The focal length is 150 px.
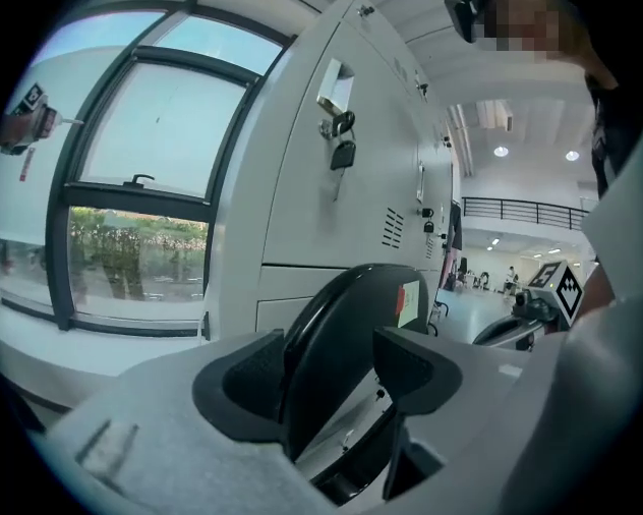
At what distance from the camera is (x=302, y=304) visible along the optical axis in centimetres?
14.4

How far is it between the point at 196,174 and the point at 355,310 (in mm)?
877

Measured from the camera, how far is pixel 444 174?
487mm

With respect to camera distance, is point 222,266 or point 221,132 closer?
point 222,266

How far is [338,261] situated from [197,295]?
85.1cm

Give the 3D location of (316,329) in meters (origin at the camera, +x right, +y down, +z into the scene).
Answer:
(-0.004, 0.063, 0.128)

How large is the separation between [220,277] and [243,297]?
23 millimetres

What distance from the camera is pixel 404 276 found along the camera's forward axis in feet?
0.76

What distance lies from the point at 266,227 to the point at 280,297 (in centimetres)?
6.0

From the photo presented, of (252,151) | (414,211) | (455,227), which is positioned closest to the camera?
(252,151)

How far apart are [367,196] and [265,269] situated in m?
0.15

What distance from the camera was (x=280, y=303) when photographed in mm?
129

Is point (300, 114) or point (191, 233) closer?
point (300, 114)

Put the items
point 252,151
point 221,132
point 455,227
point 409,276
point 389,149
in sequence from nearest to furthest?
1. point 252,151
2. point 389,149
3. point 409,276
4. point 221,132
5. point 455,227

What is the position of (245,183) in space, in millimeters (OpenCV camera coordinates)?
(-53, -50, 94)

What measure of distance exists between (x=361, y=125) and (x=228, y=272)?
0.710 ft

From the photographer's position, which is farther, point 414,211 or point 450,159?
point 450,159

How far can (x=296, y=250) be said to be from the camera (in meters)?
0.13

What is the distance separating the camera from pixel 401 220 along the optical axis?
0.25 meters

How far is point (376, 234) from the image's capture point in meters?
0.21

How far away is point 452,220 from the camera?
123.5 cm

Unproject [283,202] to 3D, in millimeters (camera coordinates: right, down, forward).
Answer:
(-30, -43, 114)

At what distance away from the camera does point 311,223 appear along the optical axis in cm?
13.5
